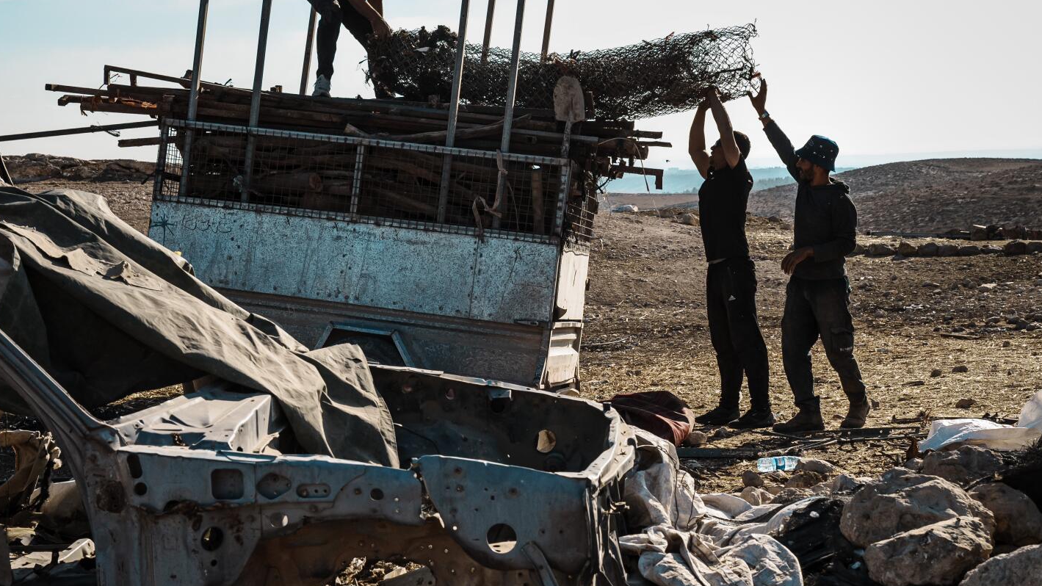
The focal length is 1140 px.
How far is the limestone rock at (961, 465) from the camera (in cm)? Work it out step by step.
Endpoints: (921, 473), (1001, 458)
True span: about 33.4 cm
Apparent span = sqrt((1001 - 921)^2 + (473 - 458)^2) = 81 px
Distance from the camera = focal length * true span / apparent span = 1140 * 33.4 / 81 = 470.1 cm
